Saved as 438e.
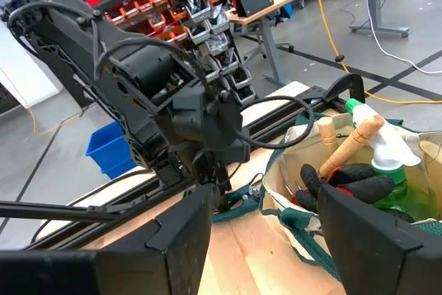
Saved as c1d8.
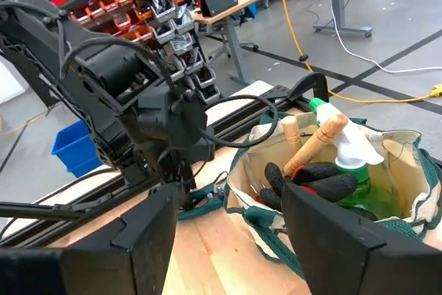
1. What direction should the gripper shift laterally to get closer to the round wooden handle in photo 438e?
Right.
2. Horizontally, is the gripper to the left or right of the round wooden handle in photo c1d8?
Left.
